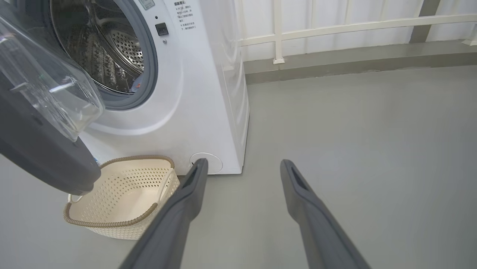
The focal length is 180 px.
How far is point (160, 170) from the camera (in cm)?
58.1
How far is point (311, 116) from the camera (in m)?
0.811
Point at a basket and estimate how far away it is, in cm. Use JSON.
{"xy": [116, 210], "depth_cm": 58.6}
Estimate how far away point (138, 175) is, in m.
0.606
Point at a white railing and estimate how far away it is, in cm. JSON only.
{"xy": [278, 36], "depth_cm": 101.2}
